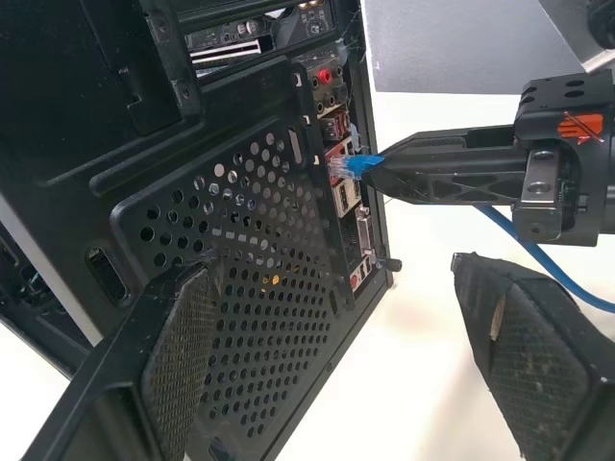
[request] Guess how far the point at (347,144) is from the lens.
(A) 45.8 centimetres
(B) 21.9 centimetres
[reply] B
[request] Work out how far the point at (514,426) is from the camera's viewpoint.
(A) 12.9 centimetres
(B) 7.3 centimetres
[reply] B
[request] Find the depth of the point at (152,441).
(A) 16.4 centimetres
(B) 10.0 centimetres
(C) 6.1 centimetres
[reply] C
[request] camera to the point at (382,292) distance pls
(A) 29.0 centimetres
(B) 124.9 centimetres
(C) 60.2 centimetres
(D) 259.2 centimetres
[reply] A
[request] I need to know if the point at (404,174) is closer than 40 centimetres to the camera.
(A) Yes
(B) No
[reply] A
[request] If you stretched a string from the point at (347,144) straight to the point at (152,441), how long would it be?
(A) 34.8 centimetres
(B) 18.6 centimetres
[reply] B
